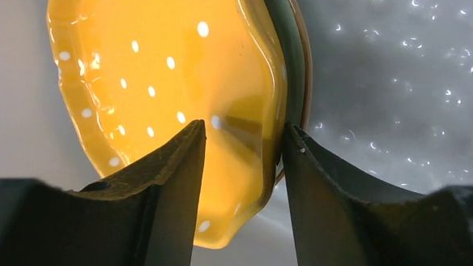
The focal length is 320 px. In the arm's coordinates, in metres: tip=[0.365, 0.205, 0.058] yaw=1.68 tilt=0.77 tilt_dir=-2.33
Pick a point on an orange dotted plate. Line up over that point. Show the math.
Orange dotted plate: pixel (165, 42)
Where the gripper would land: (241, 126)
Offset right in the image: about -0.055 m
Offset up in the image: about 0.033 m
Image right, in the arm's axes = (cos(yaw), sin(yaw)) = (cos(1.68), sin(1.68)) = (-0.109, 0.994)
Image up, in the arm's axes = (-sin(yaw), cos(yaw)) = (-0.994, -0.109)
Move = offset right * image right + offset up * image up = -0.055 * (-0.109, 0.994) + 0.033 * (-0.994, -0.109) = (-0.027, -0.058) m
New position = tip + move = (0.365, 0.205) + (-0.027, -0.058) = (0.338, 0.147) m
Length of the move = sqrt((-0.027)^2 + (-0.058)^2) = 0.064 m
Lined up before moving (within 0.02 m)? 0.064 >= 0.02, so no
